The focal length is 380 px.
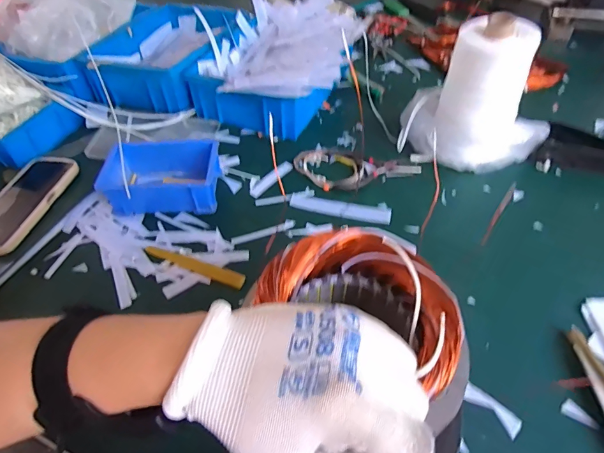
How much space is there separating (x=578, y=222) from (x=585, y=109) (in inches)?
10.93

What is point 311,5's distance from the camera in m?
0.709

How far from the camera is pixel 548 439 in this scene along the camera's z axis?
1.075 feet

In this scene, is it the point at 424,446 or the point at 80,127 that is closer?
the point at 424,446

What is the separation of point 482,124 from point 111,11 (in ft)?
2.248

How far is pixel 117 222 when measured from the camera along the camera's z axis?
1.628 feet

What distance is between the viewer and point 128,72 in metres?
0.607

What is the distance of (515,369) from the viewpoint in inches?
14.32

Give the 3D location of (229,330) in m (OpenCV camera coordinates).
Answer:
(-0.036, 0.052, 0.189)

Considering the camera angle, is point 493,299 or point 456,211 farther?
point 456,211

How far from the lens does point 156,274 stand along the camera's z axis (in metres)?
0.435

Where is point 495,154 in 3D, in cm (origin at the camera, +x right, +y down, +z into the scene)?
(24.7, -9.3, 51.6)

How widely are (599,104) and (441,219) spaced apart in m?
0.392

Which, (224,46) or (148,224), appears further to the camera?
(224,46)

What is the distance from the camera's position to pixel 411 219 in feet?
1.614

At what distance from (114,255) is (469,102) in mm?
476

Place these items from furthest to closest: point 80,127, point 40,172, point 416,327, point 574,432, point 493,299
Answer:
point 80,127 > point 40,172 > point 493,299 > point 574,432 > point 416,327

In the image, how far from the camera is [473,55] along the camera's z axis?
0.466 metres

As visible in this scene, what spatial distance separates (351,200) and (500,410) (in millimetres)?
285

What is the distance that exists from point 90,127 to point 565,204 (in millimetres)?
687

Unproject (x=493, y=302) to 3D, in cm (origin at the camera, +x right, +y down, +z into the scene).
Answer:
(19.7, 7.9, 41.5)

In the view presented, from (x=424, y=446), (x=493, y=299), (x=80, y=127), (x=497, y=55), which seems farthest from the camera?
(x=80, y=127)

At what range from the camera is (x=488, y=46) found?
46.4 centimetres
